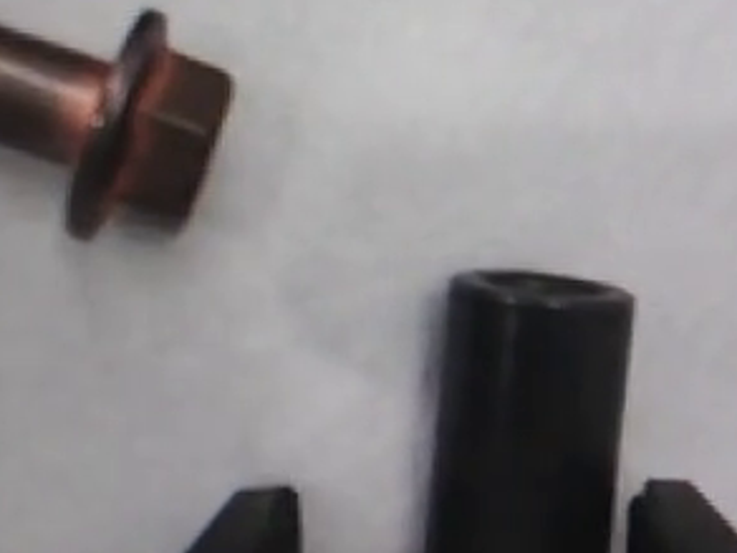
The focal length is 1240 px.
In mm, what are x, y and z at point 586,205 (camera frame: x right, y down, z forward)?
(23, -7, 127)

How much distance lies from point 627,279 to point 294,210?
36 mm

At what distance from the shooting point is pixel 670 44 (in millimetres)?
126

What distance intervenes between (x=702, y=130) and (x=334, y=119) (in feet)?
0.129

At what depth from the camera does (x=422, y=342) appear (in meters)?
0.126

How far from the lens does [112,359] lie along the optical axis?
0.397ft

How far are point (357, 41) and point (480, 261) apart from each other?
2.6 cm

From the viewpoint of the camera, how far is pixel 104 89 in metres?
0.104

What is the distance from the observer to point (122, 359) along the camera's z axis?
0.121 metres

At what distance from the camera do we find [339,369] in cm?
12.5

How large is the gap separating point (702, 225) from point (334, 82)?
42 millimetres

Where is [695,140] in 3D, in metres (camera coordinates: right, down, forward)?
(0.034, -0.014, 0.128)

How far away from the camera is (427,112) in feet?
0.402

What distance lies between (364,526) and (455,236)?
0.031 meters

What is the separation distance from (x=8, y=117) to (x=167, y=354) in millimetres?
29

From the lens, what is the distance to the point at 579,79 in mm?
125

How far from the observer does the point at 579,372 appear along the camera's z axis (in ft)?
0.372

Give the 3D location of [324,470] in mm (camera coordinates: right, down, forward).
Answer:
(-4, 19, 126)
